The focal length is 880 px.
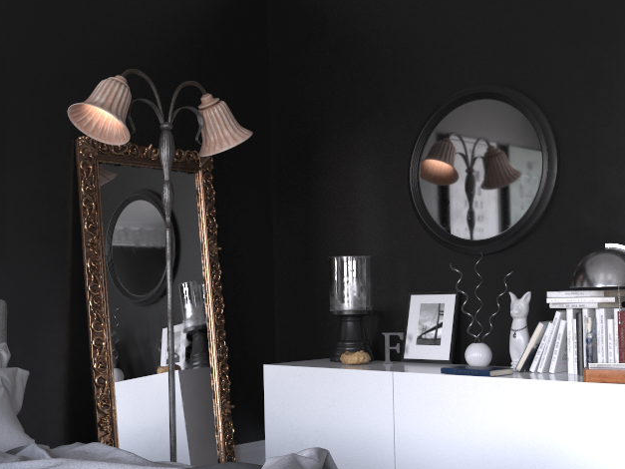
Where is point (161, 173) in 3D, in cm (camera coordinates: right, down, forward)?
(-90, -37, 527)

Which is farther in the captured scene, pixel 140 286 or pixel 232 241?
pixel 232 241

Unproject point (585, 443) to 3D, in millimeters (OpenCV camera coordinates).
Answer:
(1160, 891, 3807)

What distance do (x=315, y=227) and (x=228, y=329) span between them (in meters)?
0.87

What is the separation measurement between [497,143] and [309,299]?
1628mm

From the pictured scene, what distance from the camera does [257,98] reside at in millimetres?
5971

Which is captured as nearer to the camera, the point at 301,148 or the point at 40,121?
the point at 40,121

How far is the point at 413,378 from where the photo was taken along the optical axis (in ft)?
14.4

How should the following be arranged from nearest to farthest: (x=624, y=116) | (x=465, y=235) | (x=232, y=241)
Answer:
(x=624, y=116) < (x=465, y=235) < (x=232, y=241)

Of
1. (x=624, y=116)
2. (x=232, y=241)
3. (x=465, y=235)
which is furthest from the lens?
(x=232, y=241)

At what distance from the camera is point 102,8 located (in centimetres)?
507

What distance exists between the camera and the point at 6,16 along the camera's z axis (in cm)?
461

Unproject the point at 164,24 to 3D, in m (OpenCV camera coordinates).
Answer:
(-0.90, -1.27, 5.41)

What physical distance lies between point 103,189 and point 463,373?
221 cm

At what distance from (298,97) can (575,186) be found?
2.03 meters

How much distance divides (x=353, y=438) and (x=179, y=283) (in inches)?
55.4

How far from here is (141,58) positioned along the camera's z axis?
5.25 metres

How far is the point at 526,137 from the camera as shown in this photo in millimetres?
4751

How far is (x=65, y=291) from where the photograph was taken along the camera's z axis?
475 cm

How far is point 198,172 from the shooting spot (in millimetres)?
5468

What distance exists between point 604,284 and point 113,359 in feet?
8.45

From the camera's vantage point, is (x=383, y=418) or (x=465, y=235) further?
(x=465, y=235)

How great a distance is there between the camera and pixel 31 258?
461cm
